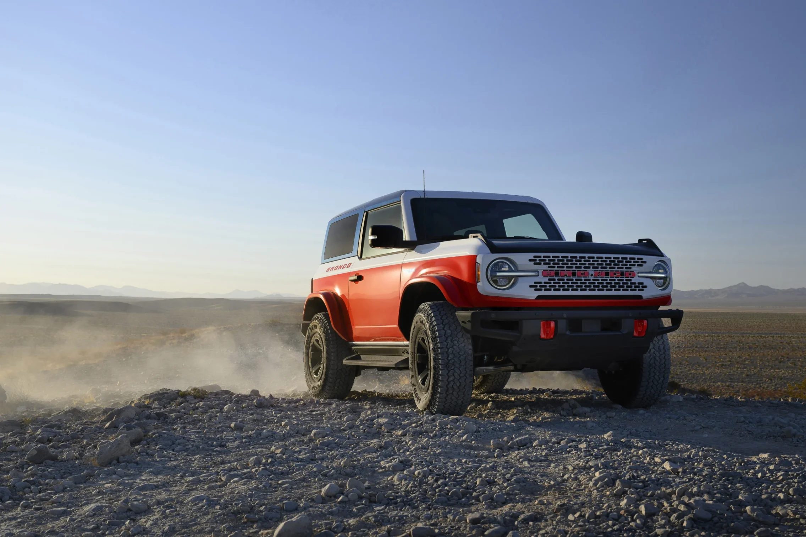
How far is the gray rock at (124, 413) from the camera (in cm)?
673.4
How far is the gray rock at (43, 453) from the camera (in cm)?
510.9
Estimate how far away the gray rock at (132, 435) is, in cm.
567.6
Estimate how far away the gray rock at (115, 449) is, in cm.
511.7
